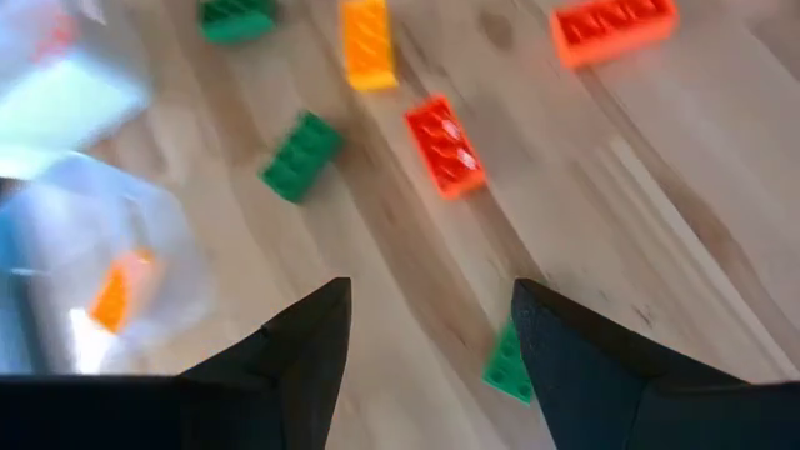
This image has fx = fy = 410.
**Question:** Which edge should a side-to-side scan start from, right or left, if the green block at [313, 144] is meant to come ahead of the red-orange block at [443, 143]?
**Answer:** left

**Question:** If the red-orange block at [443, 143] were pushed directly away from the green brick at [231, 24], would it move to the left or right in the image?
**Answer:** right

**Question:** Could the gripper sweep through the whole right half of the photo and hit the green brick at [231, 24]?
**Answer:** no

